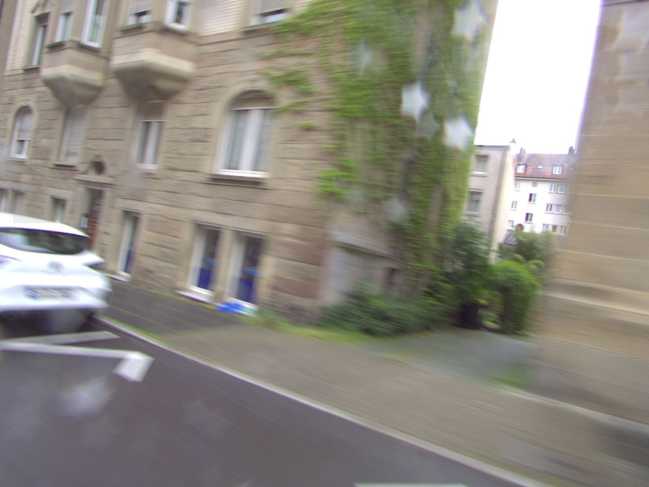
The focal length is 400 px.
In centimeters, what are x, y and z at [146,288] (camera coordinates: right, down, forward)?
(-436, 107, 978)

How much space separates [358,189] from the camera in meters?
8.81

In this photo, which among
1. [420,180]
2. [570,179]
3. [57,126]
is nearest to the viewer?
[570,179]

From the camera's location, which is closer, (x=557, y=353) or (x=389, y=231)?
(x=557, y=353)

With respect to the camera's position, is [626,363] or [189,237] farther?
[189,237]

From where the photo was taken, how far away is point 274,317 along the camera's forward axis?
7616mm

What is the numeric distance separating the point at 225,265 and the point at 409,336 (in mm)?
5291

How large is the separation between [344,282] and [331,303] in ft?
1.95

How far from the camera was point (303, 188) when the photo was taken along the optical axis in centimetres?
778

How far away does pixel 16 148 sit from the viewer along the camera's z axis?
15032 mm

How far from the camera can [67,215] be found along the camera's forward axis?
12.2 meters

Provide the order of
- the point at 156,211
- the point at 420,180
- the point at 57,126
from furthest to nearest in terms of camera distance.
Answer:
the point at 57,126, the point at 420,180, the point at 156,211

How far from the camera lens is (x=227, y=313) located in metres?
8.24

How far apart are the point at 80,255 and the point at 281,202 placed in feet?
12.3

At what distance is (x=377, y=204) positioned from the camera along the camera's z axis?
9.68 metres

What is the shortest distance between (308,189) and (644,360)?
18.5 ft

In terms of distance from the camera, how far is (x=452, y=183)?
1594 cm

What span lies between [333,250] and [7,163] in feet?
45.5

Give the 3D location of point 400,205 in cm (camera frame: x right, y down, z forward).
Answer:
(218, -103, 1149)

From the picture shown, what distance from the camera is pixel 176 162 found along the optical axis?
9793mm

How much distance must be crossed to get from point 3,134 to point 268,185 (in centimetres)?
1324

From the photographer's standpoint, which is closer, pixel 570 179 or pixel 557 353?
pixel 557 353

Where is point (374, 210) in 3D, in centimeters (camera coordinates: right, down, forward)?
(119, -76, 960)
